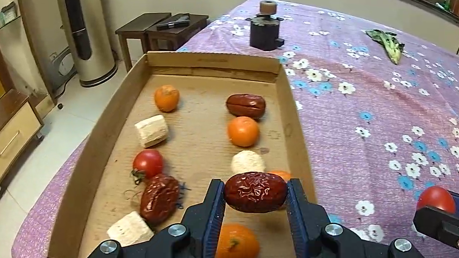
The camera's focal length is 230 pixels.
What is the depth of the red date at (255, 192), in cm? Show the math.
Physical span ≈ 2.1 cm
Edge pixels: (255, 171), (255, 212)
Span in the image = 212 - 171 = 41 px
Depth = focal length * physical span / span in the image = 230 * 2.1 / 41 = 11.8 cm
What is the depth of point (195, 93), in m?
0.305
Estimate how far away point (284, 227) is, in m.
0.185
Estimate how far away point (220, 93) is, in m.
0.312
